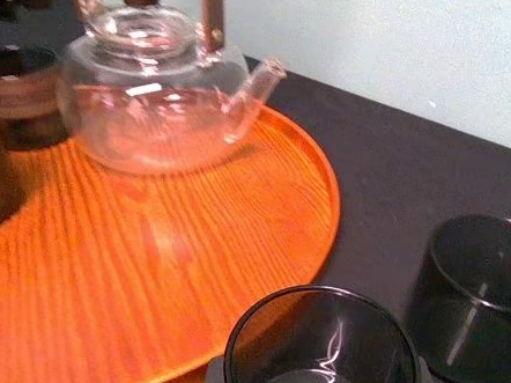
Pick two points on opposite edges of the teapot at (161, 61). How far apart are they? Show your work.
Physical size ≈ 15.7 cm
Edge pixels: (61, 61), (279, 61)
Apparent size = 279 - 61 = 218 px
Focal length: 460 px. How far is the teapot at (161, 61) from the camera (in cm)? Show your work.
Distance from the camera = focal length × physical size / apparent size = 460 × 15.7 / 218 = 33.1 cm
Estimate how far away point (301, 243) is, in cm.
29.3
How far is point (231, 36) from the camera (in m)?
0.565
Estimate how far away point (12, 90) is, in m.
0.323
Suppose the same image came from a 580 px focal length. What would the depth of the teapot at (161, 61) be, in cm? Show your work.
Distance from the camera = focal length × physical size / apparent size = 580 × 15.7 / 218 = 41.8 cm
